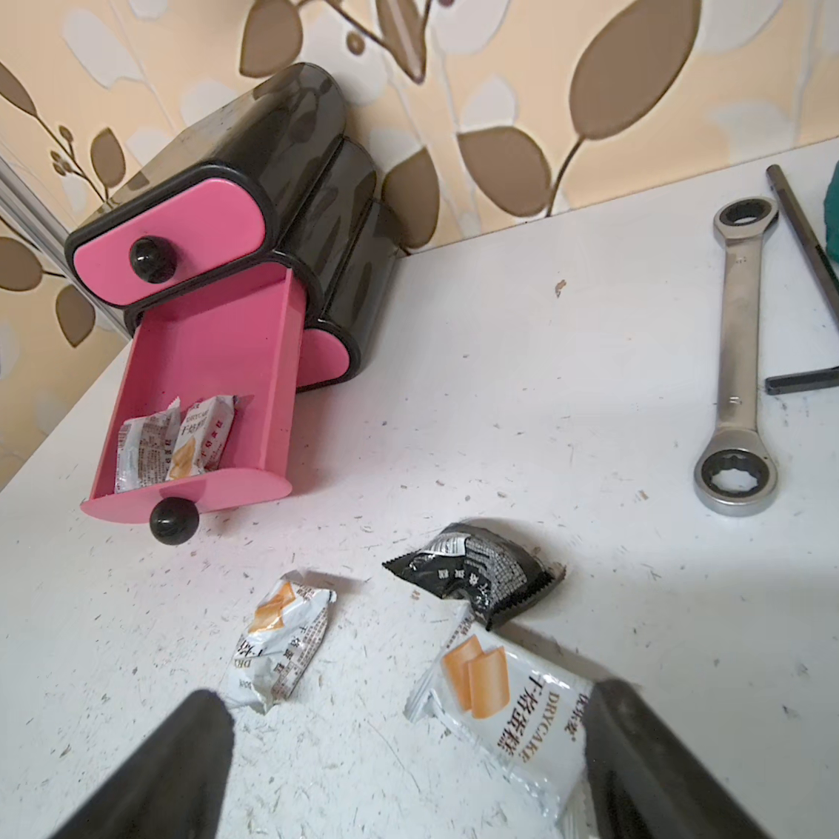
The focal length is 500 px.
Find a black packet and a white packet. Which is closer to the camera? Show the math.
Black packet: pixel (472, 566), depth ≈ 24.6 cm
White packet: pixel (280, 640), depth ≈ 28.4 cm
Comparison: 24.6 < 28.4
Answer: black packet
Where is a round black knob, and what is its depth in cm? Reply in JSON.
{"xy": [152, 251], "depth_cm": 35.3}
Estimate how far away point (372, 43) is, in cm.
41.1
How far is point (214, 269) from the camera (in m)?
0.370
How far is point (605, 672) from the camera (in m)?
0.216
